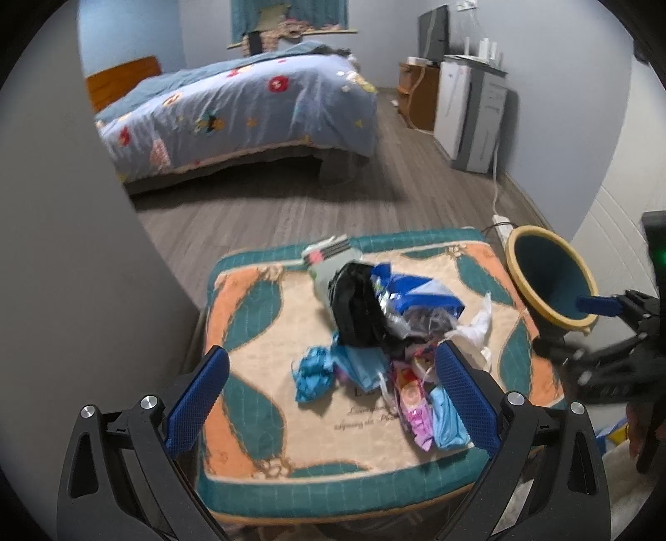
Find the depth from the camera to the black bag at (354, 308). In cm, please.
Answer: 27.3 centimetres.
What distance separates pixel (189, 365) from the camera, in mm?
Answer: 476 millimetres.
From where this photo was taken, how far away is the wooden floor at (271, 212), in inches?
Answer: 36.5 inches.
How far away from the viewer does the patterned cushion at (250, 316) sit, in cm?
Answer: 37.2 centimetres.
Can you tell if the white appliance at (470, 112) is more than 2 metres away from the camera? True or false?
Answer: False.
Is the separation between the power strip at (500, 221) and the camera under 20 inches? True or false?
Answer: False.
